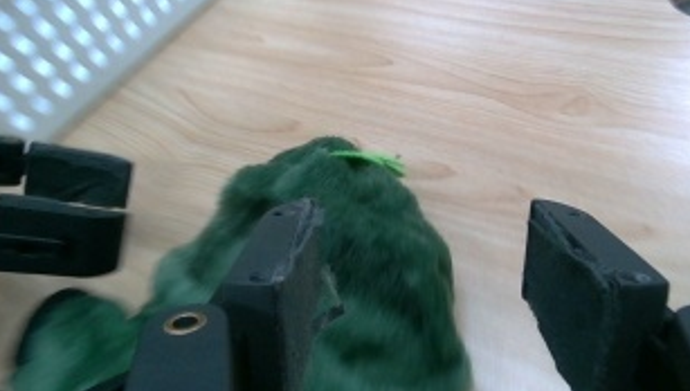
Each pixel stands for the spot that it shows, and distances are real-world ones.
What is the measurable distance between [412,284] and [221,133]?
161 millimetres

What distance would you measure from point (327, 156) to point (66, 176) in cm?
11.2

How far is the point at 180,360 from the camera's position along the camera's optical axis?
6.1 cm

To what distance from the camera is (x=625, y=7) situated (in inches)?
10.25

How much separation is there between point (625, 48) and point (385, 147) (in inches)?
5.28

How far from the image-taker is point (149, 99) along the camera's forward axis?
1.053 ft

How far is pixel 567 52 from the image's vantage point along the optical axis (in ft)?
0.820

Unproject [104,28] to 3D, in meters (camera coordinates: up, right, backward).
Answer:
(0.104, -0.149, -0.320)

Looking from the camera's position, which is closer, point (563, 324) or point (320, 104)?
point (563, 324)

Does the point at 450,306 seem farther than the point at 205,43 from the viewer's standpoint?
No

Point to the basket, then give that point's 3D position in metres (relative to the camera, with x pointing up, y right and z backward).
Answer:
(52, 32), at (0.094, -0.167, -0.297)

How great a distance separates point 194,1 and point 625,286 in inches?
14.44

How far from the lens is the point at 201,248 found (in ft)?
0.655

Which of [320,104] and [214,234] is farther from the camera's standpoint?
[320,104]

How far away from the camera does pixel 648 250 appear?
17.3 centimetres

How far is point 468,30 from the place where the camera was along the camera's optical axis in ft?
0.926

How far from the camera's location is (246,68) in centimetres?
31.5

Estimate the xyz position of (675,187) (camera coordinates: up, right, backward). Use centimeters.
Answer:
(0.3, 13.3, -18.6)

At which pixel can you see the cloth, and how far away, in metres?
(380, 279), 0.171 metres
